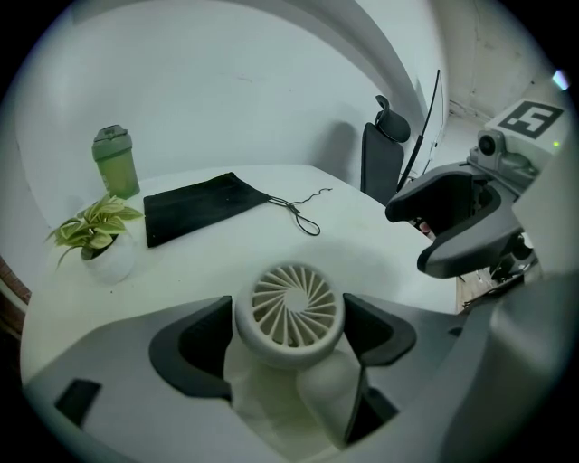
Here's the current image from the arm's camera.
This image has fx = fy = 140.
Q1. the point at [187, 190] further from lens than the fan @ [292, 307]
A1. Yes

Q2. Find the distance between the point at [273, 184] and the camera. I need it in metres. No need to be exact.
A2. 0.32 m

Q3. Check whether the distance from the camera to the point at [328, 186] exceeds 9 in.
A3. Yes

